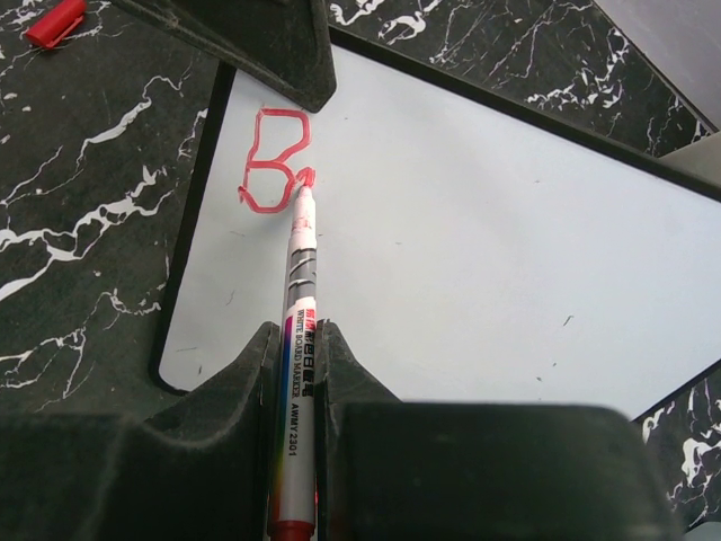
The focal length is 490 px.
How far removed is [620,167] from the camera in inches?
7.60

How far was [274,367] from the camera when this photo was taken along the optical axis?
0.11 m

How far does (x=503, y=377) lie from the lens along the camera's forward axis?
0.27 metres

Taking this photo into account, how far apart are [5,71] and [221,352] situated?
22.4 centimetres

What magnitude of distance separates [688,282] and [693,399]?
0.28m

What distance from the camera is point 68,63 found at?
299 mm

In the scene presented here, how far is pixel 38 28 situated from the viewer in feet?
0.94

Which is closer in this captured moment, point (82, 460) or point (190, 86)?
point (82, 460)

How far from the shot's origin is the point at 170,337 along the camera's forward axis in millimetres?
238

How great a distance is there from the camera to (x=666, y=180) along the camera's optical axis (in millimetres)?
199

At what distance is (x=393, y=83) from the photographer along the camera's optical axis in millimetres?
165

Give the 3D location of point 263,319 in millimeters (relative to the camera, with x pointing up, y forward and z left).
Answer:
(-24, 234, 48)

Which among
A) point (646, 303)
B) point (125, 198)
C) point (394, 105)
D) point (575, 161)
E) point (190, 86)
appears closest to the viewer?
point (394, 105)

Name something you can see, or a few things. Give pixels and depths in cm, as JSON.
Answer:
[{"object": "red whiteboard marker", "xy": [301, 282], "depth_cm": 15.2}]

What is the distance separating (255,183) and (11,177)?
192mm

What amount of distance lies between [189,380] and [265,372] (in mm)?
180

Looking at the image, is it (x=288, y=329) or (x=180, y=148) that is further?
(x=180, y=148)

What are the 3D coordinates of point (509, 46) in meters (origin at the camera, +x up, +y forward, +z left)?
(0.197, 0.441, -0.131)
